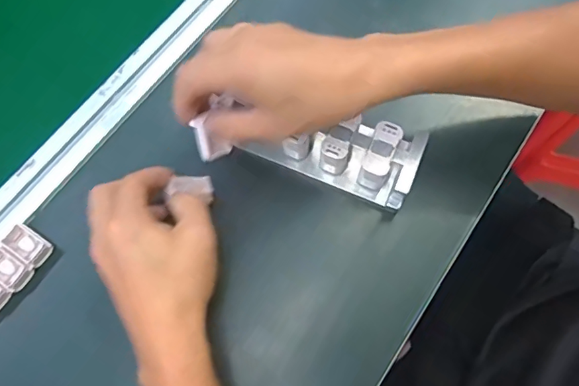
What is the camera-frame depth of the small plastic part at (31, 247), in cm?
38.7
